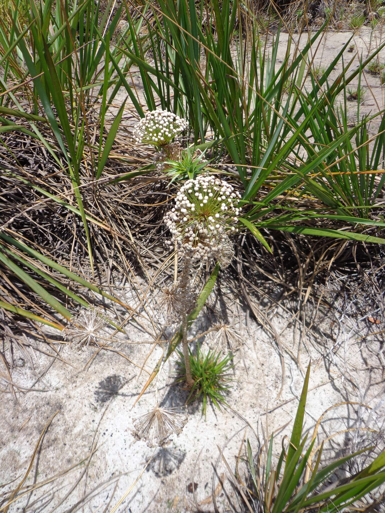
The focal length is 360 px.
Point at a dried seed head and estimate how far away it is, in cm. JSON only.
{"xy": [205, 217], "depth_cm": 36.9}
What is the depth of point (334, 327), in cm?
55.5
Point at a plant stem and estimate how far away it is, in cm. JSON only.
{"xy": [186, 351], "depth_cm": 42.3}
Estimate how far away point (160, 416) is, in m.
0.378
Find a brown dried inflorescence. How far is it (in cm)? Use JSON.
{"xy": [158, 425], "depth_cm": 38.7}
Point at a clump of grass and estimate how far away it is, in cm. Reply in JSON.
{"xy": [207, 377], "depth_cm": 48.0}
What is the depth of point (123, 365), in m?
0.511
